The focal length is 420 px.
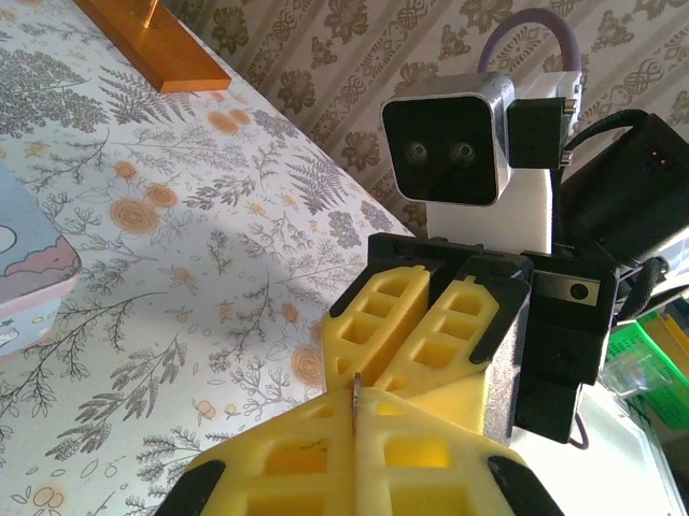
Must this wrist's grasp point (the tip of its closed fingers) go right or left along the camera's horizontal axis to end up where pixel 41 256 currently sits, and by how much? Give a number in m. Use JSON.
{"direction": "left", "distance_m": 0.162}

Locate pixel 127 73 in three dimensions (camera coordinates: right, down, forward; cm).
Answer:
(-25.1, -21.0, 47.1)

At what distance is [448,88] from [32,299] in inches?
8.59

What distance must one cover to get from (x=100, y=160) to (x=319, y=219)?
24.7cm

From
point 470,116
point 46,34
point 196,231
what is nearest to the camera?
point 470,116

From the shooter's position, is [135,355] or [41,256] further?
[135,355]

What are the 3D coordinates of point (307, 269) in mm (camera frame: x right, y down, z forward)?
(-45, 12, 461)

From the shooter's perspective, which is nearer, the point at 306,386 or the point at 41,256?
the point at 41,256

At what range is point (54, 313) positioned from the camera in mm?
243

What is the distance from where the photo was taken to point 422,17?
573 millimetres

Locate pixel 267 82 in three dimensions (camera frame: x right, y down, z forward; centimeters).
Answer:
(-13.2, -29.0, 68.5)

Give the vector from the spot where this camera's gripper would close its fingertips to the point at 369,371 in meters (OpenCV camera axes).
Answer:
(0.004, -0.001, 0.029)

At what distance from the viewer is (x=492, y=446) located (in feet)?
0.22

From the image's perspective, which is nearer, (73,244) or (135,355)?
(135,355)

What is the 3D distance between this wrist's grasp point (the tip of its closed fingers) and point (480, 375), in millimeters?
37

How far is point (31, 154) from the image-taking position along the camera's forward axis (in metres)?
0.34

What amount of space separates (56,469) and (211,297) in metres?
0.16

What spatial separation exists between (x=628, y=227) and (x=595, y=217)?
1.4 centimetres

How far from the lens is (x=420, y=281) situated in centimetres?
14.9

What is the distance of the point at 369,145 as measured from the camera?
681 mm

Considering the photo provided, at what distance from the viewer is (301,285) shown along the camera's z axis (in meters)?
0.44

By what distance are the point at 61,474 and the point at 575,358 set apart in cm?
26.6

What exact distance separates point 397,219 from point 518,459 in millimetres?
617

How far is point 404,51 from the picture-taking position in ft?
1.97

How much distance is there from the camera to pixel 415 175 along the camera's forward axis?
0.16 metres

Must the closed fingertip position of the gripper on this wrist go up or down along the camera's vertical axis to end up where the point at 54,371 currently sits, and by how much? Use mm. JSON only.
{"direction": "down", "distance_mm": 35}

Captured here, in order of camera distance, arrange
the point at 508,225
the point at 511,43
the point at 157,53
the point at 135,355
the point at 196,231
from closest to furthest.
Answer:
the point at 508,225 < the point at 135,355 < the point at 196,231 < the point at 157,53 < the point at 511,43
